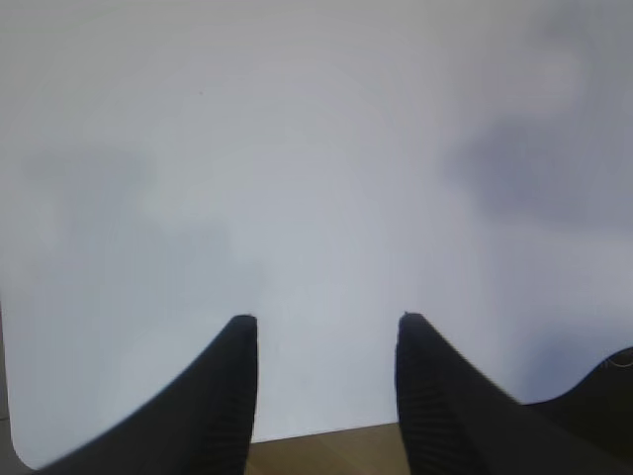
Roughly how far is point column 449, row 455 from the desk at column 297, row 177 in the actual scene? Tell me briefly.

Somewhere around 11.4 inches.

Roughly how far is point column 531, row 143 from point column 565, row 236 in the actual scene? Tell me briefly.

Somewhere around 2.5 inches.

Roughly how far is point column 447, row 292 from point column 626, row 25 in the actual scene? Tell me briefly.

Somewhere around 8.4 inches.

Roughly how far is point column 368, row 172 from point column 10, row 281 in the actual scene? Tell me briefly.

Somewhere around 11.6 inches.

